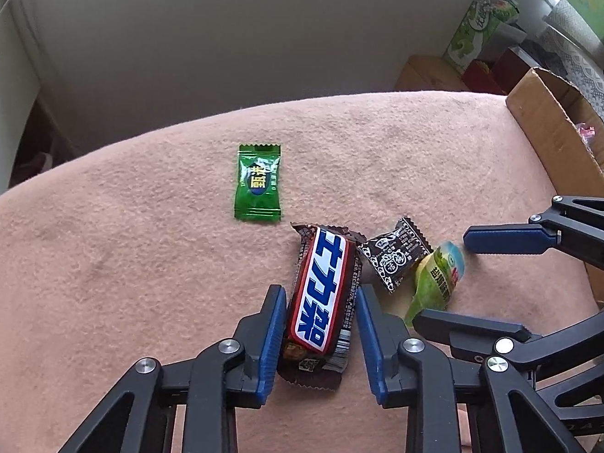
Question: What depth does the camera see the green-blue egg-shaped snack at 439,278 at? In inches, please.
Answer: ~5.1 in

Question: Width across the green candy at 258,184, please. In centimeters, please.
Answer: ~2.2 cm

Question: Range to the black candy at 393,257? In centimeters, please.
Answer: ~13.6 cm

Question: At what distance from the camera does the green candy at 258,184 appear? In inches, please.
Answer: ~5.8 in

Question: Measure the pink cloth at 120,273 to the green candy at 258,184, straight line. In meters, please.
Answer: ~0.090 m

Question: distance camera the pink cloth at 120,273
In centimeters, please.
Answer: ~11.9 cm

